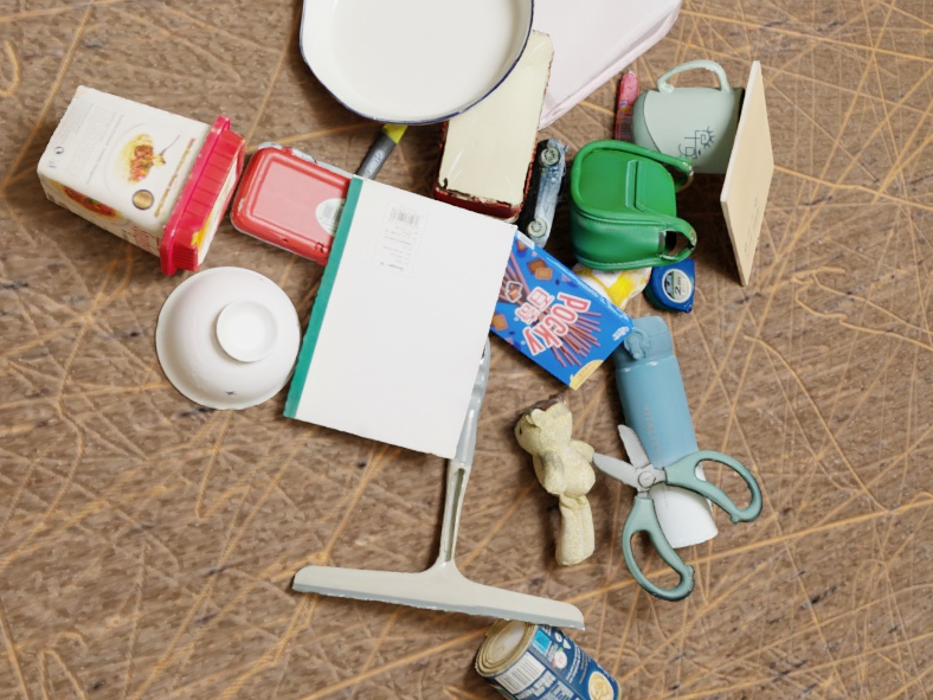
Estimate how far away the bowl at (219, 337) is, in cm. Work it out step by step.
Edges: (154, 337), (301, 337)
Actual size ≈ 11.7 cm
Apparent size = 301 - 154 = 147 px
Focal length ≈ 1090 px
Depth = focal length * actual size / apparent size = 1090 * 11.7 / 147 = 86.8 cm
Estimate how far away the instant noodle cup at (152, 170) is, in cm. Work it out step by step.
Edges: (52, 134), (226, 209)
Actual size ≈ 14.5 cm
Apparent size = sqrt((226 - 52)^2 + (209 - 134)^2) = 189 px
Depth = focal length * actual size / apparent size = 1090 * 14.5 / 189 = 83.6 cm
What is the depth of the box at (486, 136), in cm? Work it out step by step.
Edges: (534, 31), (495, 217)
Actual size ≈ 17.1 cm
Apparent size = sqrt((534 - 495)^2 + (217 - 31)^2) = 190 px
Depth = focal length * actual size / apparent size = 1090 * 17.1 / 190 = 98.1 cm
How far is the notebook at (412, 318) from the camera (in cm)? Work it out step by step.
Edges: (435, 200), (367, 438)
Actual size ≈ 20.9 cm
Apparent size = sqrt((435 - 367)^2 + (438 - 200)^2) = 248 px
Depth = focal length * actual size / apparent size = 1090 * 20.9 / 248 = 91.9 cm
